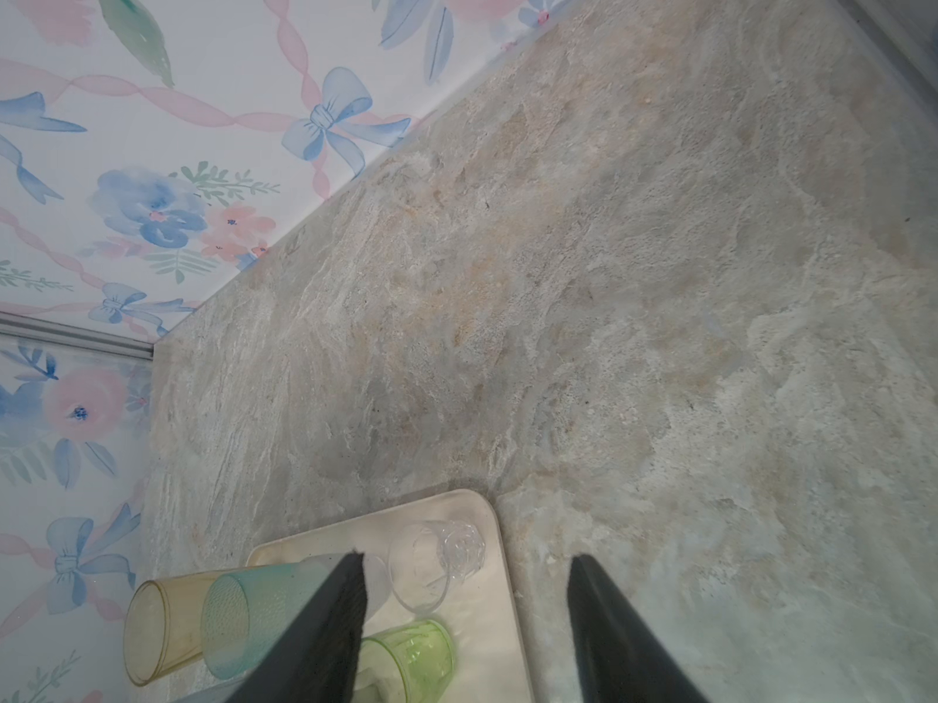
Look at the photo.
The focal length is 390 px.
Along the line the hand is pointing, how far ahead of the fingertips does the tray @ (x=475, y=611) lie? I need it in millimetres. 163
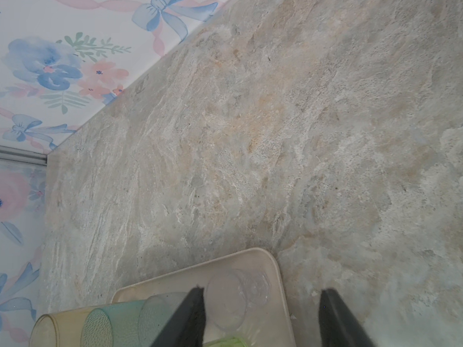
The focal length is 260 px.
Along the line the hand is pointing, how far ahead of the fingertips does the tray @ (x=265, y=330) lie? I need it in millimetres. 160
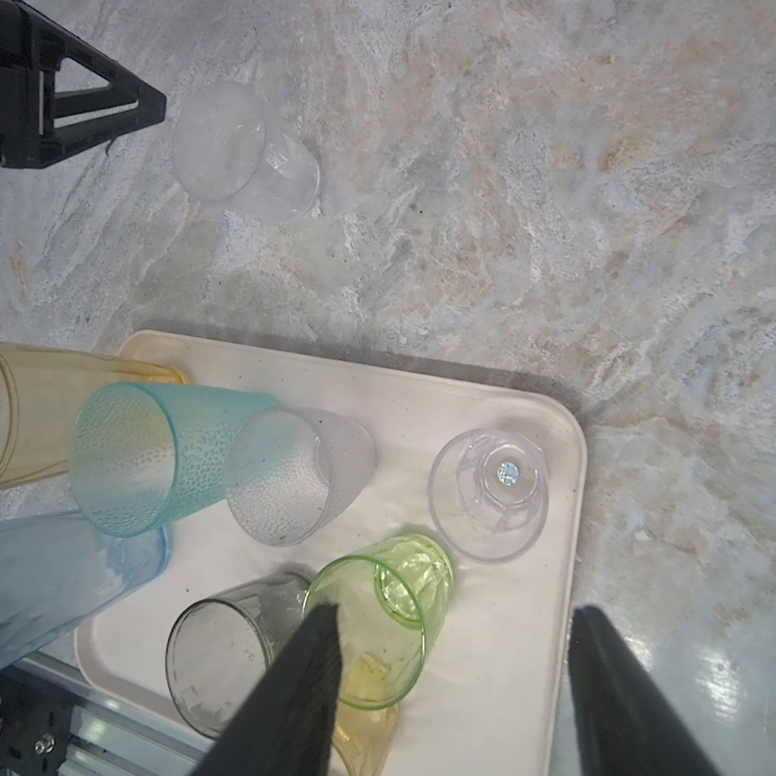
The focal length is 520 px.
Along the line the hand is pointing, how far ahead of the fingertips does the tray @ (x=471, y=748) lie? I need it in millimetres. 127
